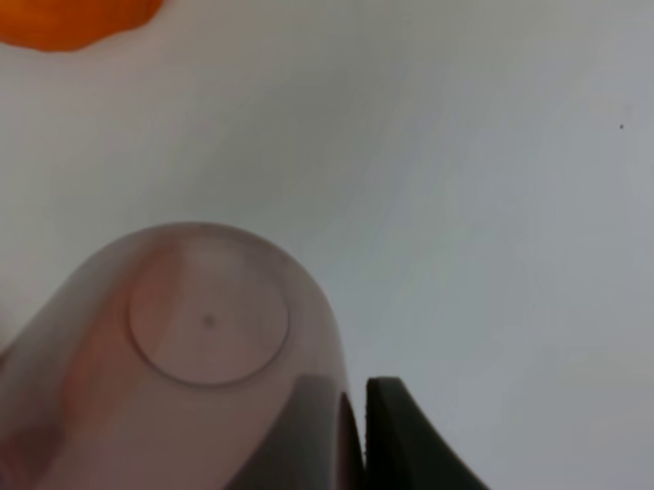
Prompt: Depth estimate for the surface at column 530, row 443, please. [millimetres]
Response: Around 244 mm

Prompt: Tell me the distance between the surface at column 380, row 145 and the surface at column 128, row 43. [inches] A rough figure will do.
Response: Around 3 in

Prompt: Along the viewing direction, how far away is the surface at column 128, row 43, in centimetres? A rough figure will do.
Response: Around 20 cm

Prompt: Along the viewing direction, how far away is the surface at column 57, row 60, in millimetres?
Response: Around 202 mm

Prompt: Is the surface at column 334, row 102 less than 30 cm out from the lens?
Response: Yes

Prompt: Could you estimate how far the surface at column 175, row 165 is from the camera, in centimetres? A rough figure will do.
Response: Around 21 cm

